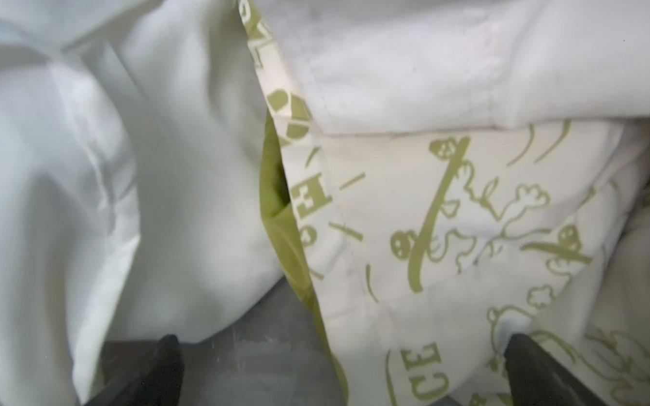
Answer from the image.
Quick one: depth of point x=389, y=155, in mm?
94mm

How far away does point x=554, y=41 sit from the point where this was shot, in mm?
68mm

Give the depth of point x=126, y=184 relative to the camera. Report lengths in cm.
8.9cm

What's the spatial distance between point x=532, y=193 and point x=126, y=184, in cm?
11.1cm

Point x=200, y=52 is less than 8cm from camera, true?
no

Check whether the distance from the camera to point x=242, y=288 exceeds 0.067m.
yes

